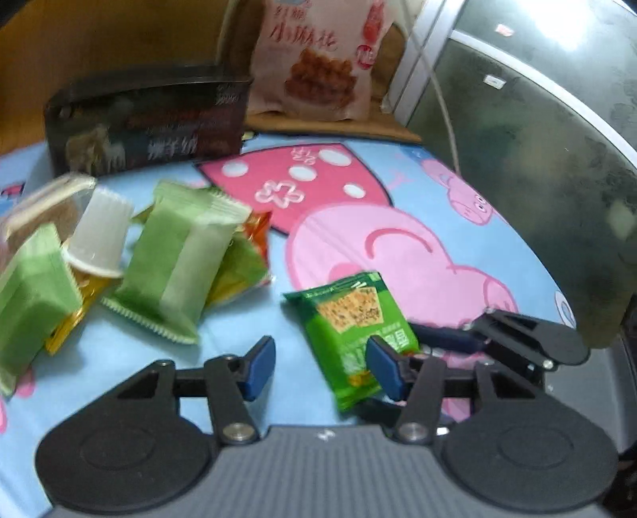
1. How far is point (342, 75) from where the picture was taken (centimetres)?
35.8 cm
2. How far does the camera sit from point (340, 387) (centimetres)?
15.3 cm
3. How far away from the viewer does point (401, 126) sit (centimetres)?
53.5 cm
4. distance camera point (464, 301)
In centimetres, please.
24.0 cm
